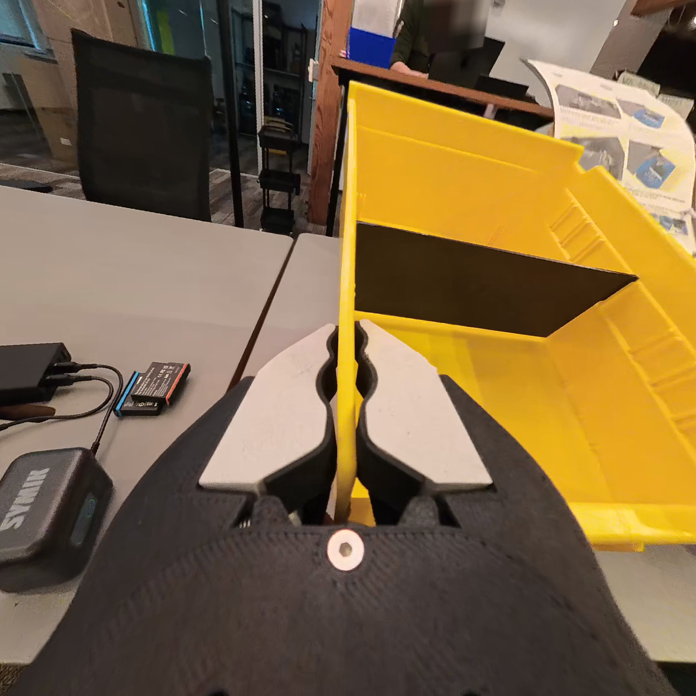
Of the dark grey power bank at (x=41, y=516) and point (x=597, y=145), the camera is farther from point (x=597, y=145).
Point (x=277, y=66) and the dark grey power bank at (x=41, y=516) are 521.5 cm apart.
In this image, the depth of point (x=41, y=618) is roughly 19.1 cm.
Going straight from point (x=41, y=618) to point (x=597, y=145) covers 88.9 cm.
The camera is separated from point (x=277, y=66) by 375.6 cm.
